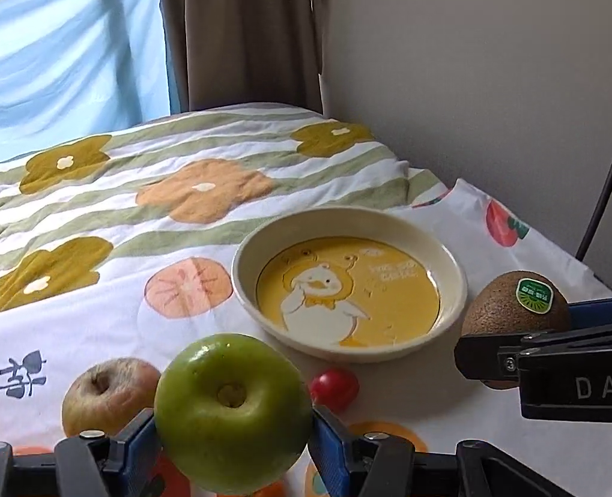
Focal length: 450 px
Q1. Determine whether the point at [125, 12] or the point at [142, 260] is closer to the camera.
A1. The point at [142, 260]

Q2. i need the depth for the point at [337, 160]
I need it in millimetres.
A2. 1041 millimetres

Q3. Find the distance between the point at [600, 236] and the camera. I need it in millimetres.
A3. 785 millimetres

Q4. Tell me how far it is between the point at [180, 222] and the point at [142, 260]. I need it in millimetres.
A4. 134 millimetres

